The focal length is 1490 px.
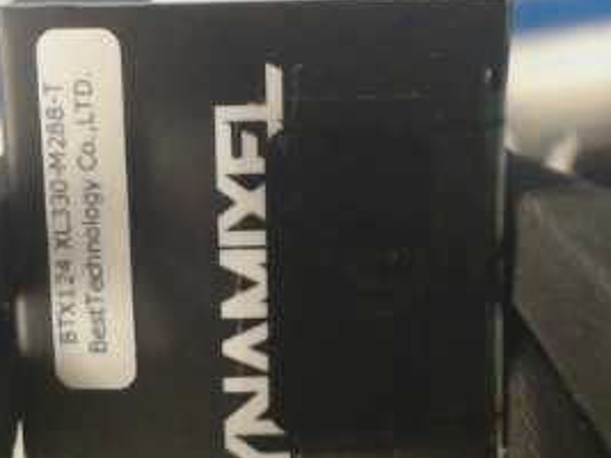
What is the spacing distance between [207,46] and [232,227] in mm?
16

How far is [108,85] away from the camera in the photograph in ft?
0.426

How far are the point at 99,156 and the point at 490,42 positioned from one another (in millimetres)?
36

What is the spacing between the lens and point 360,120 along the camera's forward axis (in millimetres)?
130

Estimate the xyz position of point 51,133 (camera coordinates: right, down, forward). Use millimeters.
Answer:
(-23, -8, 131)

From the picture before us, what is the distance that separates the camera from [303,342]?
5.36 inches

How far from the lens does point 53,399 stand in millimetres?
139

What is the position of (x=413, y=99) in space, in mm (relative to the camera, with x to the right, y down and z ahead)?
(9, -11, 130)

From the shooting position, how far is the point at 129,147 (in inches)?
5.17

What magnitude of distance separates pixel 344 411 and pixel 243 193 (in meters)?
0.023

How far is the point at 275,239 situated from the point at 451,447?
2.6cm

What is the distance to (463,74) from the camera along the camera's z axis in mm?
129

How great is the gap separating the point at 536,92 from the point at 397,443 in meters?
0.309

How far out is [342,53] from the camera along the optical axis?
0.423ft

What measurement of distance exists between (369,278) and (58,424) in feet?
0.107

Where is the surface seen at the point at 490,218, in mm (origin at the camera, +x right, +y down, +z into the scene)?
(16, -1, 133)

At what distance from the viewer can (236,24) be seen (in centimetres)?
12.8

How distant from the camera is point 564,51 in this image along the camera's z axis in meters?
0.441
